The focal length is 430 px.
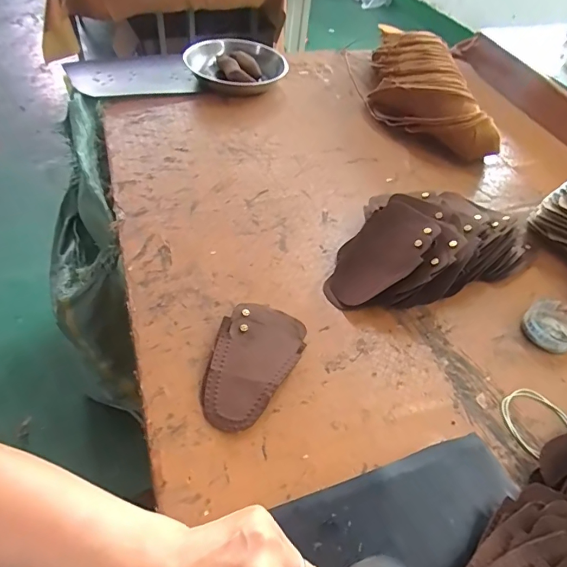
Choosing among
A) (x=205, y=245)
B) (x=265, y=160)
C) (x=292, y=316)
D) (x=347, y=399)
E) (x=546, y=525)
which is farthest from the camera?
(x=265, y=160)

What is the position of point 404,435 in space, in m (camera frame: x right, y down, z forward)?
(0.122, 0.154, 0.435)

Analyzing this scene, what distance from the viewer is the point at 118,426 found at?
111.2 cm

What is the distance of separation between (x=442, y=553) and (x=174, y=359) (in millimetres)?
306

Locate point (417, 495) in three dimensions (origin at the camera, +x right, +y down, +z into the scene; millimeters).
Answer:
(119, 188, 382)

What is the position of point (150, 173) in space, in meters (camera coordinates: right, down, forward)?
(-0.206, -0.171, 0.668)

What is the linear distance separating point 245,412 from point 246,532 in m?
0.151

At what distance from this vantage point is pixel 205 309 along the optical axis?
0.509 m

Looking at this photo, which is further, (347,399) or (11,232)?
(11,232)

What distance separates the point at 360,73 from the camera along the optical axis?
0.976 m

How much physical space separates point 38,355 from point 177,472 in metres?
0.977

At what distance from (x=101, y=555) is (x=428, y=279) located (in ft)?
1.318

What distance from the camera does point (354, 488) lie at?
38.0 cm

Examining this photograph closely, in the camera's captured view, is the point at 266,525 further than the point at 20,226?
No

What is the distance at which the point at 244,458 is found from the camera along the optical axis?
403 millimetres

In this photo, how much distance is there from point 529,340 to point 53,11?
1.381 metres

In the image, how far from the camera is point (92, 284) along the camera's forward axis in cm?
66.9

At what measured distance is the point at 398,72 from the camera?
840 millimetres

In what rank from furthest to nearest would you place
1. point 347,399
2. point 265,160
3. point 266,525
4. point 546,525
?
1. point 265,160
2. point 347,399
3. point 546,525
4. point 266,525

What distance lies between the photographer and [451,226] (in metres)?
0.529

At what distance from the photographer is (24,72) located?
7.184 ft

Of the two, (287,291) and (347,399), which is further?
(287,291)

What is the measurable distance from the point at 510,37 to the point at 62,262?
1.127 metres
